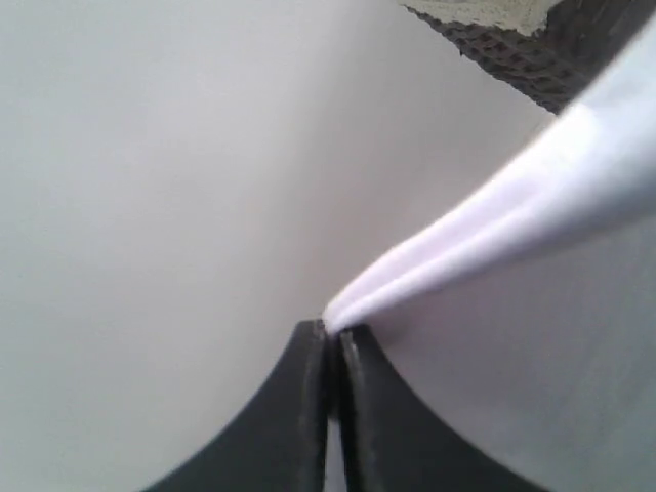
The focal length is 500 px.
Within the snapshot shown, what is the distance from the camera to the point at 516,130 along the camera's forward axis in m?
0.67

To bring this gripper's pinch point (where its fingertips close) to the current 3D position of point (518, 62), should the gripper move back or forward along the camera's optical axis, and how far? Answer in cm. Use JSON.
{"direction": "forward", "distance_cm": 21.9}

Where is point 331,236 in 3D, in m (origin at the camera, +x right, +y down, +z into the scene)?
(0.008, 0.018, 0.685)

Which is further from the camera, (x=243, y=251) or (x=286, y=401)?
(x=243, y=251)

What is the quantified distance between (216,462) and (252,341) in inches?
27.47

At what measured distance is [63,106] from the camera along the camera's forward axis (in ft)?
1.73

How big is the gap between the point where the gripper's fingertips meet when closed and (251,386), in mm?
709

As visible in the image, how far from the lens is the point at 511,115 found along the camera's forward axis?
25.89 inches

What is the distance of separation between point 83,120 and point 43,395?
397 millimetres

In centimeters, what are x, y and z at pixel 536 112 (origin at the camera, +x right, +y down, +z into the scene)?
(27.5, -14.5, 66.4)

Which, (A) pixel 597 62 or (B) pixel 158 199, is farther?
(B) pixel 158 199

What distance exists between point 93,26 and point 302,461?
535 millimetres

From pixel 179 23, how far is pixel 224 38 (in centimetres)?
4.6

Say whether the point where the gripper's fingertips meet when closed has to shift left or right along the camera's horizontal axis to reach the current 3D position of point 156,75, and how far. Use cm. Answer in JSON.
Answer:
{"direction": "left", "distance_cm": 18.0}

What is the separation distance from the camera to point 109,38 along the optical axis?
506 millimetres

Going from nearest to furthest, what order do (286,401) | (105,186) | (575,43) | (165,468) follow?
(286,401)
(575,43)
(105,186)
(165,468)

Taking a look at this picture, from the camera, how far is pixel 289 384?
0.284 feet

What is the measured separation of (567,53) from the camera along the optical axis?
10.66 inches

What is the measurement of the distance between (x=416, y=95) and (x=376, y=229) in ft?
0.61

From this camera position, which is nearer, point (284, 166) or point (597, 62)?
point (597, 62)

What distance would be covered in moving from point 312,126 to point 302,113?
2.0 centimetres

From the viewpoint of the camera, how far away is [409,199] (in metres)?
0.69

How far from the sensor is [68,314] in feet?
2.11

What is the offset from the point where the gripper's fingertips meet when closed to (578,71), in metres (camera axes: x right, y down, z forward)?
(0.142, -0.118, 0.170)

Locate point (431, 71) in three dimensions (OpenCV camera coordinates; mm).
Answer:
(125, -180, 601)

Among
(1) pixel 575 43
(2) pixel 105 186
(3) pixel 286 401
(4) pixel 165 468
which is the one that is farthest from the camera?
(4) pixel 165 468

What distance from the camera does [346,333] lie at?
0.349 ft
